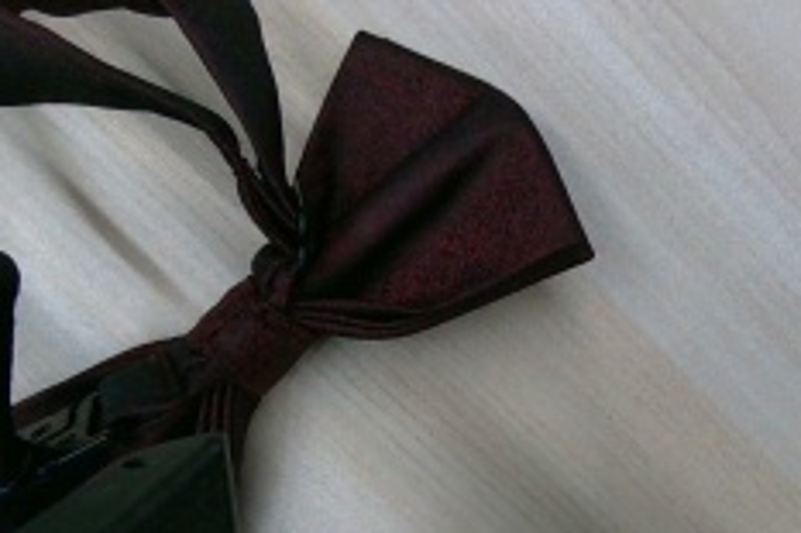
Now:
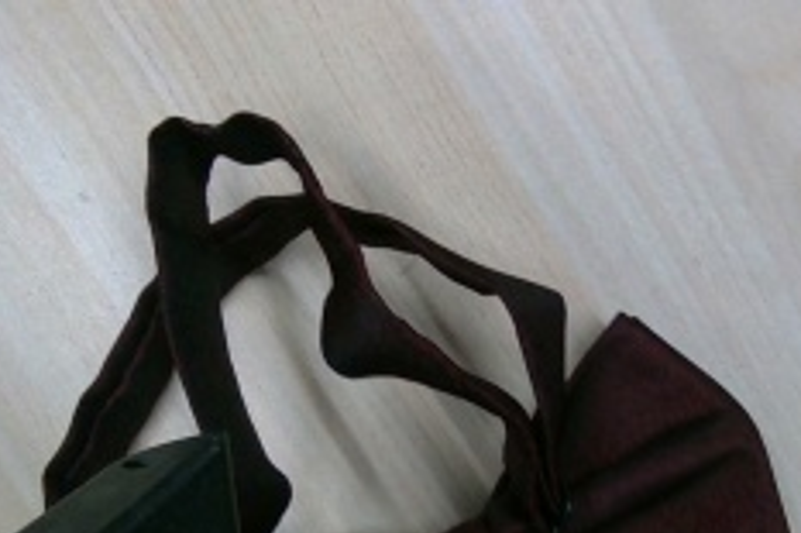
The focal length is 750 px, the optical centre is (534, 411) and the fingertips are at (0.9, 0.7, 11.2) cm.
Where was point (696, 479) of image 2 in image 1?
[464, 178]
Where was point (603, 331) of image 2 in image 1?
[345, 56]
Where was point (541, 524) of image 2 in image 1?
[290, 250]
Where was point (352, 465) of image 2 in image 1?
[135, 268]
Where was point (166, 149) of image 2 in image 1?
out of view
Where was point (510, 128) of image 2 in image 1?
out of view
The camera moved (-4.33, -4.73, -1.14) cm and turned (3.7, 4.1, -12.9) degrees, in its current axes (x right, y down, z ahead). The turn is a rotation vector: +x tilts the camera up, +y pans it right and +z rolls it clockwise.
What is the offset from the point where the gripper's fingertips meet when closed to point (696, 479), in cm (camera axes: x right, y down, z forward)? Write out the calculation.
In image 1: (464, 178)
Lens distortion: small
Corrected for the turn = (464, 178) rotated by (-3.7, -4.1, 12.9) degrees = (460, 213)
Parallax in y = 213 − 479 = -266 px
Pixels from centre = 213 − 411 = -198 px
Depth = (focal length × move down − pixels from centre × move ahead) / parallax = (750 × (-4.73) − (-198) × (-1.14)) / (-266) = (-3547.5 − 225.72) / (-266) = -3773.22 / (-266) = 14.2 cm
Right of the camera = (x − centre x) × depth / focal length = (696 − 534) × 14.2 / 750 = 3.1 cm
Down from the camera = (y − centre y) × depth / focal length = (479 − 411) × 14.2 / 750 = 1.3 cm
Offset = (right, down, depth) − fingertips = (3.1, 1.3, 14.2) − (0.9, 0.7, 11.2) = (2.2, 0.6, 3.0) cm
If I closed now, would that point be between the fingertips? no
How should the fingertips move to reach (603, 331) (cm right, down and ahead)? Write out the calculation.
In image 1: (345, 56)
Lens distortion: small
Corrected for the turn = (345, 56) rotated by (-3.7, -4.1, 12.9) degrees = (372, 70)
Parallax in y = 70 − 331 = -261 px
Pixels from centre = 70 − 411 = -341 px
Depth = (focal length × move down − pixels from centre × move ahead) / parallax = (750 × (-4.73) − (-341) × (-1.14)) / (-261) = (-3547.5 − 388.74) / (-261) = -3936.24 / (-261) = 15.1 cm
Right of the camera = (x − centre x) × depth / focal length = (603 − 534) × 15.1 / 750 = 1.4 cm
Down from the camera = (y − centre y) × depth / focal length = (331 − 411) × 15.1 / 750 = -1.6 cm
Offset = (right, down, depth) − fingertips = (1.4, -1.6, 15.1) − (0.9, 0.7, 11.2) = (0.5, -2.3, 3.9) cm
If I closed now, would that point be between the fingertips? no
